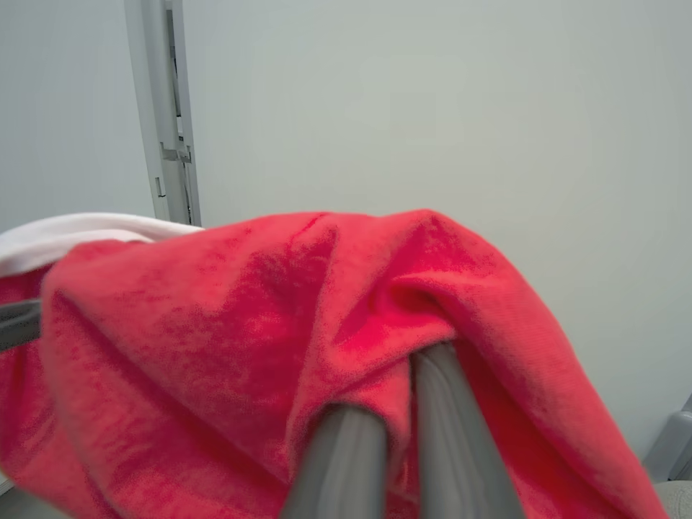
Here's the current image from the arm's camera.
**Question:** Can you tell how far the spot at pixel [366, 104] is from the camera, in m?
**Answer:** roughly 0.551 m

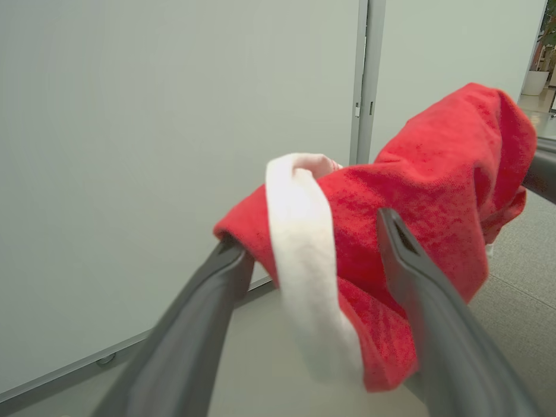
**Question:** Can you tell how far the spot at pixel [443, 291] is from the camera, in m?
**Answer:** roughly 0.068 m

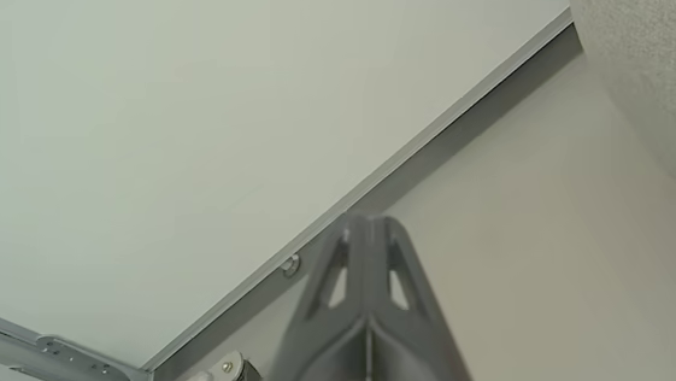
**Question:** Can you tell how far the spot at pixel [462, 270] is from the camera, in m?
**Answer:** roughly 0.689 m

